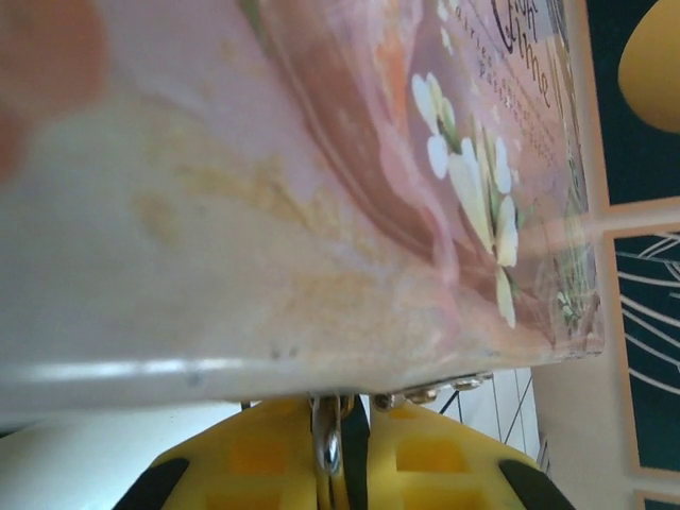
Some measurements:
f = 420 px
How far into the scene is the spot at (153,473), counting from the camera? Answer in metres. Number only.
0.060
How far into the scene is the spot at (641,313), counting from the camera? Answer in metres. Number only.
0.534
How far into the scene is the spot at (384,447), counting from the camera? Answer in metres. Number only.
0.066
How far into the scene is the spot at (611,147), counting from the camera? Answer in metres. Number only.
0.529
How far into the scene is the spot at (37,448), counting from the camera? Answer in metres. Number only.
0.087
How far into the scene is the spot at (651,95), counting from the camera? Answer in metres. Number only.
0.503
